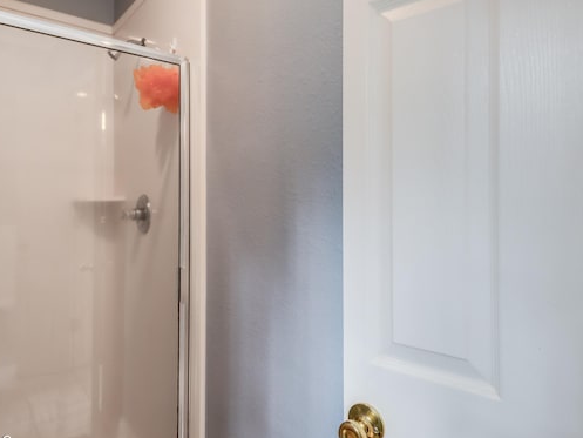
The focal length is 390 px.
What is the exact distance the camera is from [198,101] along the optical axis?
1.23 meters

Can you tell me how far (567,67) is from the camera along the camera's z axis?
44cm

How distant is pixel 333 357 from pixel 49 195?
124cm

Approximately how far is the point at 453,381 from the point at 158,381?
45.7 inches

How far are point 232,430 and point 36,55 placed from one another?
1322 mm

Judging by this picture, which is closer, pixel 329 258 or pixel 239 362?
pixel 329 258

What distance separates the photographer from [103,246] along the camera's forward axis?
58.9 inches

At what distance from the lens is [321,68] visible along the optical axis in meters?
0.85

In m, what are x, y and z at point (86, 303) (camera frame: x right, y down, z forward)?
(-0.80, 0.33, 1.49)

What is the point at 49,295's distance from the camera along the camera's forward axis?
145cm

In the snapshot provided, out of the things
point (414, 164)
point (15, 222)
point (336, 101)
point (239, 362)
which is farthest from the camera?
point (15, 222)

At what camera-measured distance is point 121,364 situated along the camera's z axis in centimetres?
152

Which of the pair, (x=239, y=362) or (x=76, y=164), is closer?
(x=239, y=362)

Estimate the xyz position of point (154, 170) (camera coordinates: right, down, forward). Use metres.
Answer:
(-0.51, -0.18, 1.41)

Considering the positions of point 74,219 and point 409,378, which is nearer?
point 409,378

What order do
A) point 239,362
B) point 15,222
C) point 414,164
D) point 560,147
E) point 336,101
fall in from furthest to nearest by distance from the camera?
point 15,222 > point 239,362 > point 336,101 > point 414,164 > point 560,147

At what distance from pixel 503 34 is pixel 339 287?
0.52m

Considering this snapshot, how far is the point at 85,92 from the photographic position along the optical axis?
4.61ft

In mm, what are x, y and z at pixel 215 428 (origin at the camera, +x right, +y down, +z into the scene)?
(-233, 634, 1178)

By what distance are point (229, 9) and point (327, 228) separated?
73cm

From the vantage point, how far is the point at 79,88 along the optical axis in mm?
1389

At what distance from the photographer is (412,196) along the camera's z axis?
574mm

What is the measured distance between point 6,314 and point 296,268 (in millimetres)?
1151
